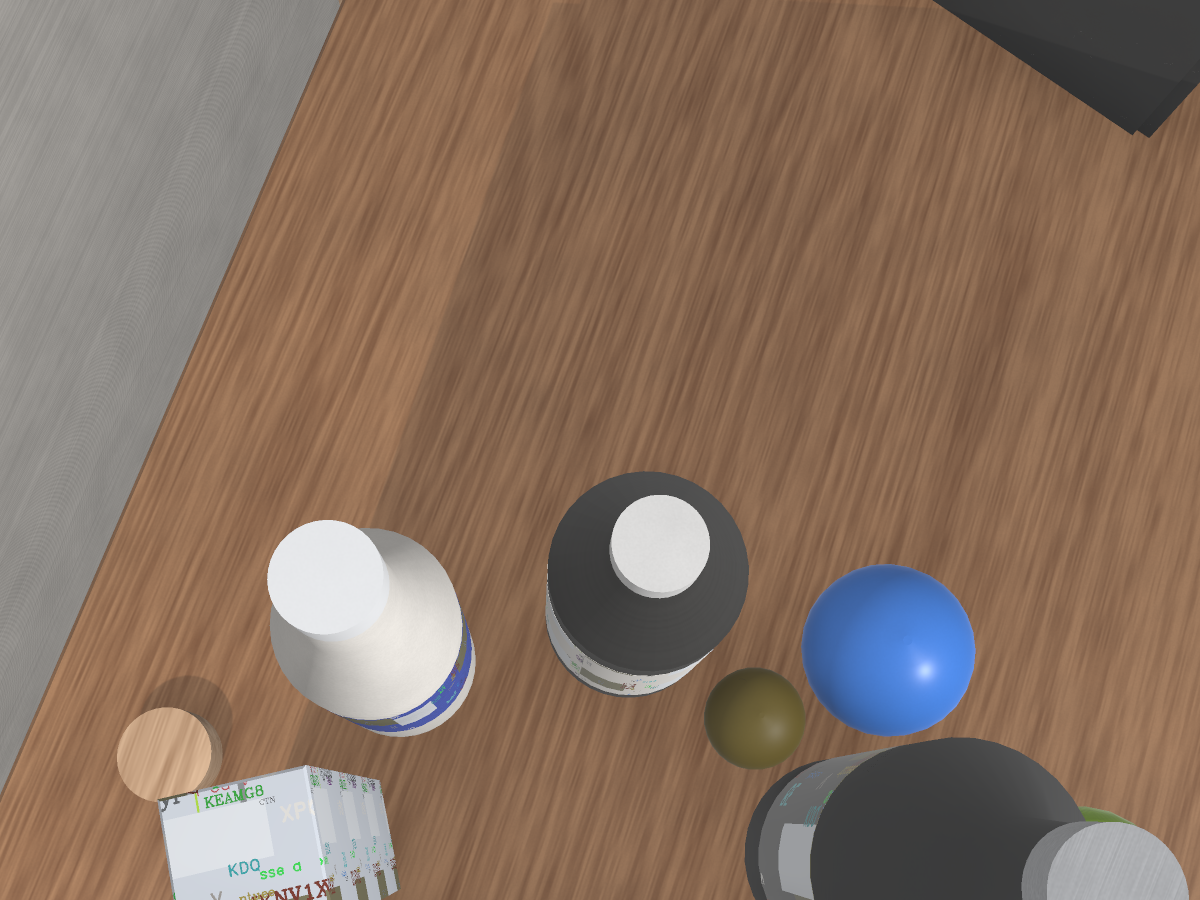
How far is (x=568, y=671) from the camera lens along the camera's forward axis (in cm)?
62.1

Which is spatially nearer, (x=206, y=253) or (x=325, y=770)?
(x=325, y=770)

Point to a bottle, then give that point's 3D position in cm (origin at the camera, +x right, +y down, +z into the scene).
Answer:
(643, 582), at (1.3, 4.0, 46.0)

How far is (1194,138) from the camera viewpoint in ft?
2.262

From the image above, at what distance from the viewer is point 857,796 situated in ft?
1.415

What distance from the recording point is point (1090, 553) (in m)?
0.643

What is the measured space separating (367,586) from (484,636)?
0.763 feet

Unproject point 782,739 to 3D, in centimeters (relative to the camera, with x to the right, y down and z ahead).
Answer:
(7.0, 11.1, 58.5)

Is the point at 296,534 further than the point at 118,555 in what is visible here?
No

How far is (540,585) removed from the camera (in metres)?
0.630

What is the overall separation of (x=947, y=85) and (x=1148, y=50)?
90 millimetres

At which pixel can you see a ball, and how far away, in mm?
[754,718], 582 mm

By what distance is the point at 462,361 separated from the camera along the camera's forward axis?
651mm

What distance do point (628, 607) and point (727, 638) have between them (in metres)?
0.153

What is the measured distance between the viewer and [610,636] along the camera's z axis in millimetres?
497

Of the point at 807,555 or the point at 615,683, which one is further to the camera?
the point at 807,555

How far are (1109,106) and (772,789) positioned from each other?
0.338m

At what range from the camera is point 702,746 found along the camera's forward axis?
2.028ft

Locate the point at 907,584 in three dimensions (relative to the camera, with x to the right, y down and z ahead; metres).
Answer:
(0.116, 0.051, 0.578)
